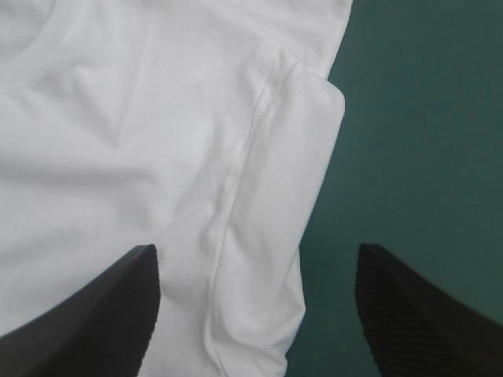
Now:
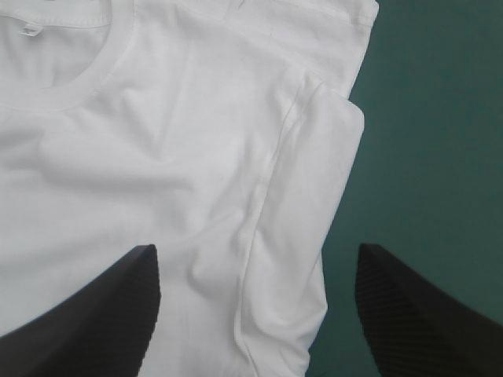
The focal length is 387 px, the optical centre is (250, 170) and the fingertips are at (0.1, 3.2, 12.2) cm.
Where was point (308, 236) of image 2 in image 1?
[284, 233]
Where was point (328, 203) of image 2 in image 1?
[305, 195]
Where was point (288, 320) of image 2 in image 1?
[263, 325]
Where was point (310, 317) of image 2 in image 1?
[286, 321]
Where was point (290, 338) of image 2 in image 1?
[265, 345]
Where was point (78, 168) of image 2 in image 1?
[27, 158]
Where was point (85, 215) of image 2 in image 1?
[36, 212]
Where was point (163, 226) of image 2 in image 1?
[125, 224]
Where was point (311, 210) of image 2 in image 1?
[287, 203]
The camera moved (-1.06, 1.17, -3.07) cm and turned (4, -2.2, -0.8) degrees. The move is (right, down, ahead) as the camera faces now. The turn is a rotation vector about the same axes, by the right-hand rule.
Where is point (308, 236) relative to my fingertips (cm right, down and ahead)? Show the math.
In image 1: (284, 233)
Lens distortion: small
Without the rotation = (284, 233) rotated by (-4, 2.2, 0.8) degrees = (299, 262)
Parallax in y = 262 - 236 = 26 px
Pixels from centre = 262 - 170 = 92 px
Depth = (focal length * move down - pixels from centre * move ahead) / parallax = (387 * 1.17 - 92 * (-3.07)) / 26 = (452.79 - (-282.44)) / 26 = 735.23 / 26 = 28.3 cm
Right of the camera = (x - centre x) * depth / focal length = (308 - 250) * 28.3 / 387 = 4.2 cm
Down from the camera = (y - centre y) * depth / focal length = (236 - 170) * 28.3 / 387 = 4.8 cm
Offset = (right, down, depth) - fingertips = (4.2, 4.8, 28.3) - (0.1, 3.2, 12.2) = (4.1, 1.6, 16.1) cm
Is that point where the fingertips would close? no
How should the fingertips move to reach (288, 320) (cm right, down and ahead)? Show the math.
In image 1: (263, 325)
Lens distortion: small
Without the rotation = (263, 325) rotated by (-4, 2.2, 0.8) degrees = (276, 358)
Parallax in y = 358 - 320 = 38 px
Pixels from centre = 358 - 170 = 188 px
Depth = (focal length * move down - pixels from centre * move ahead) / parallax = (387 * 1.17 - 188 * (-3.07)) / 38 = (452.79 - (-577.16)) / 38 = 1029.95 / 38 = 27.1 cm
Right of the camera = (x - centre x) * depth / focal length = (288 - 250) * 27.1 / 387 = 2.7 cm
Down from the camera = (y - centre y) * depth / focal length = (320 - 170) * 27.1 / 387 = 10.5 cm
Offset = (right, down, depth) - fingertips = (2.7, 10.5, 27.1) - (0.1, 3.2, 12.2) = (2.6, 7.3, 14.9) cm
Is that point where the fingertips would close? no
